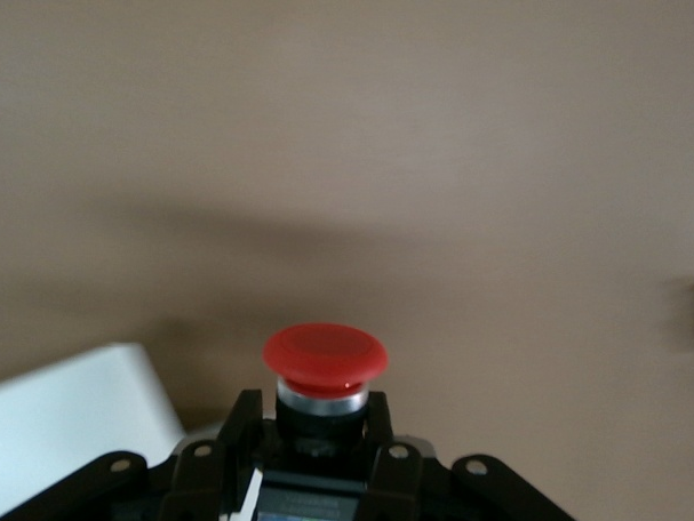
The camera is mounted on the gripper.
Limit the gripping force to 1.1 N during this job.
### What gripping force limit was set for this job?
The gripping force limit is 1.1 N.

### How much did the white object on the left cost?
The photo can't show that.

### Compare the depth of the point at (212, 429) and the button seen at (325, 376); which is closer to the camera? Reply in plain English.
the button seen at (325, 376)

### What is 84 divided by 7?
84 divided by 7 is 12.

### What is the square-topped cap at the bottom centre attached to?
The cap is round rather than square, and it sits on a silver ring above a black base.

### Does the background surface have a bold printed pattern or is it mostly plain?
Mostly plain, with blurry shadows.

